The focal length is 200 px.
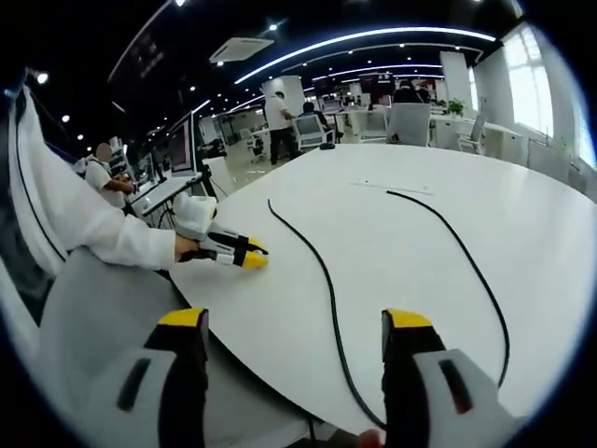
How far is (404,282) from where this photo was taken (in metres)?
0.27

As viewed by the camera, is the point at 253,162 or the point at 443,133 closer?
the point at 443,133

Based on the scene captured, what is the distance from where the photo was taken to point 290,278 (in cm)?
34.3

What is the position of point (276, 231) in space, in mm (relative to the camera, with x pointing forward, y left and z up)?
(482, 54, -17)

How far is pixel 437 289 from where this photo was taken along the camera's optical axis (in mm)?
238

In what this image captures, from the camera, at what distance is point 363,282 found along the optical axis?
297 mm

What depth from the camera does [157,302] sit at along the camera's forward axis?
286 mm

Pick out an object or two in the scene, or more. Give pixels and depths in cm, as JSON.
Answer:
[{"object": "standing person", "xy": [276, 110], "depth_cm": 321.8}]

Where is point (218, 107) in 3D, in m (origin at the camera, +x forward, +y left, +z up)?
(4.813, 2.413, 3.543)

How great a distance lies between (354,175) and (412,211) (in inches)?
12.41

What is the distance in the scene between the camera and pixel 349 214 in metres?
0.48

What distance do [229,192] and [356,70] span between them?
5.55m

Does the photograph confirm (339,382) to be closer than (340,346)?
Yes

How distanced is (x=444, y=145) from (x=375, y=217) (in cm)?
288.7

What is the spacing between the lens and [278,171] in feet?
3.06

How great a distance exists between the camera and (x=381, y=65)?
4.11m

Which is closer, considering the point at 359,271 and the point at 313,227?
the point at 359,271

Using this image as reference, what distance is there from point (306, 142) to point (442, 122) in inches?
85.35
